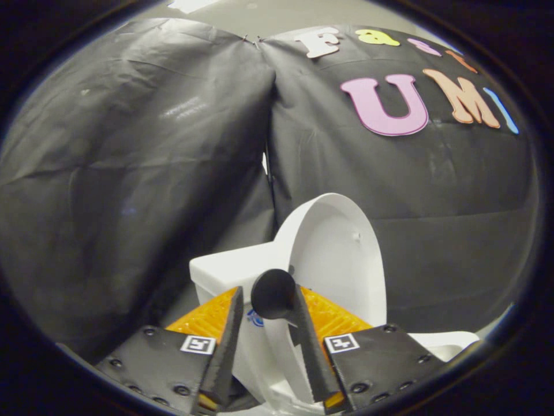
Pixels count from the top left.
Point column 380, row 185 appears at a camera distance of 55.0 centimeters.
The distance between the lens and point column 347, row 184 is 60.0 centimeters.
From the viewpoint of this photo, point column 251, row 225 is 57.7 centimeters away.
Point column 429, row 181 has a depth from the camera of 45.8 centimeters.
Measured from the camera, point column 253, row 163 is 60.2 centimeters away.
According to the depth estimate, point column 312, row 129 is 63.4 centimeters from the camera.
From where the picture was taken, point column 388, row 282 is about 53.4 centimeters away.
